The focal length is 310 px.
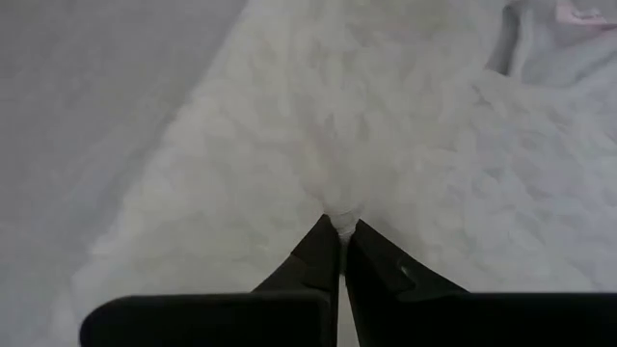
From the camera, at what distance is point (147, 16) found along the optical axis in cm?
16.8

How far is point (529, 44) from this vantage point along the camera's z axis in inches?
7.43

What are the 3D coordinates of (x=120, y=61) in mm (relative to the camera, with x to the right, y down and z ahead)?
(-98, -60, 159)

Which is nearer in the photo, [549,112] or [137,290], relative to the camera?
[137,290]

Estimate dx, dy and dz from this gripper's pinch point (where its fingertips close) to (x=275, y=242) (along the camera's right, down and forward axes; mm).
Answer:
(-26, 9, 26)

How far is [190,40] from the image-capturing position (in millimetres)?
167

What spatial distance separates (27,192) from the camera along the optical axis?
0.136 meters

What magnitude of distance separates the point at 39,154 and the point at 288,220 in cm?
11.8

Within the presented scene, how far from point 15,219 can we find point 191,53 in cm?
10.9

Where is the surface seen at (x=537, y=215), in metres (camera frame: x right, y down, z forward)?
(0.113, 0.019, 0.154)

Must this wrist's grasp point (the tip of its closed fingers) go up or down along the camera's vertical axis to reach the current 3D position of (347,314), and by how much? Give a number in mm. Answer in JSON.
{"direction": "down", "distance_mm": 35}

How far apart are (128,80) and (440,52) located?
16.9cm

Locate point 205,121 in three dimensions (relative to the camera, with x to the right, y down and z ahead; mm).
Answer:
(-49, -26, 146)

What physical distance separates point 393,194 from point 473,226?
0.134 feet

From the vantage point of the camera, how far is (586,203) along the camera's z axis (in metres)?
0.156

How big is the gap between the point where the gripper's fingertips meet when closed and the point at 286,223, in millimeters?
37

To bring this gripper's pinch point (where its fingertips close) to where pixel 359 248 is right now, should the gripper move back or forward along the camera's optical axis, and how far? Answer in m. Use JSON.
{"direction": "back", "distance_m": 0.029}

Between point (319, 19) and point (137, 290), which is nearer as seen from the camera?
point (137, 290)

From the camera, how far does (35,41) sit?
0.518 feet

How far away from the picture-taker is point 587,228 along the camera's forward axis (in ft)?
0.501

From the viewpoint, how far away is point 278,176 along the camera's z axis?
0.146 metres

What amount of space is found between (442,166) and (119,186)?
15.5 cm

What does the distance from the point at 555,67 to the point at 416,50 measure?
8.7cm

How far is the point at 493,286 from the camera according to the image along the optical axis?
0.145 meters
